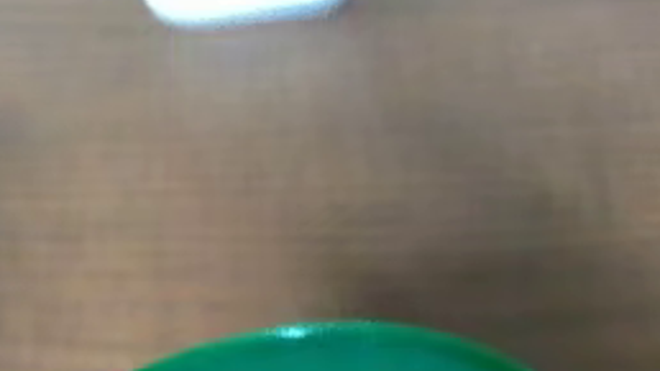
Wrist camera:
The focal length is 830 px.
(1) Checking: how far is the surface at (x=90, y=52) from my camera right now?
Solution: It's about 35.2 cm away.
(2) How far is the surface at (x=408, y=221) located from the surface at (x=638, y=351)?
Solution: Close to 8.6 cm.
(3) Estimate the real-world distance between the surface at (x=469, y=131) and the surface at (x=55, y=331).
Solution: Just about 16.7 cm.
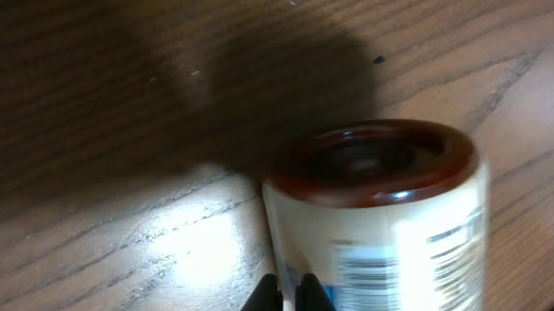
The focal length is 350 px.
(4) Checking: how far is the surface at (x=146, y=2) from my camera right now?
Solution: It's about 10.7 cm away.
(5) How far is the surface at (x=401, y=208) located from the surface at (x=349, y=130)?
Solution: Close to 5.0 cm.
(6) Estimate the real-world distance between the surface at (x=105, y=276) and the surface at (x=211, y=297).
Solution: Just about 4.1 cm.
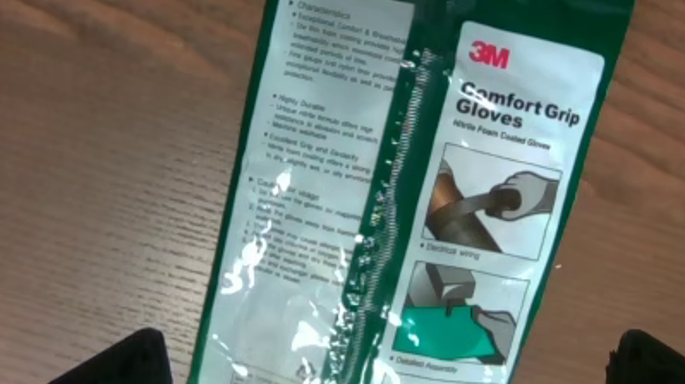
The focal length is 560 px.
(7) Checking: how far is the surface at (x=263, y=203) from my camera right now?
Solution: It's about 22.2 cm away.
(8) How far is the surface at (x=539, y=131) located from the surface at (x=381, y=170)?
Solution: Close to 6.4 cm.
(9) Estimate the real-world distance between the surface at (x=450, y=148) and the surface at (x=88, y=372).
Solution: Just about 16.0 cm.
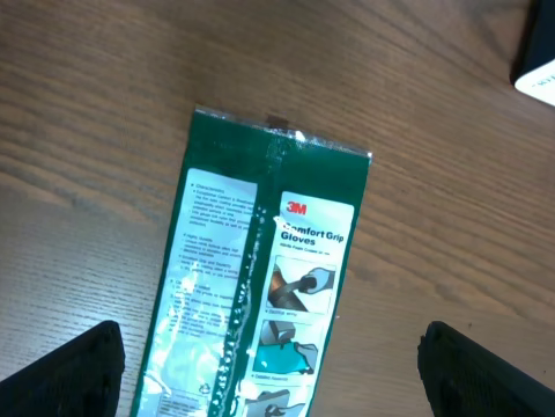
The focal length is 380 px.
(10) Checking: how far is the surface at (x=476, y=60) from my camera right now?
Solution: It's about 32.8 cm away.
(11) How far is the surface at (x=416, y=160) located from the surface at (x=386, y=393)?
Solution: Close to 20.4 cm.
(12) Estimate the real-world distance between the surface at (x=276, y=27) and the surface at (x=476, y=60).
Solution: Just about 18.1 cm.
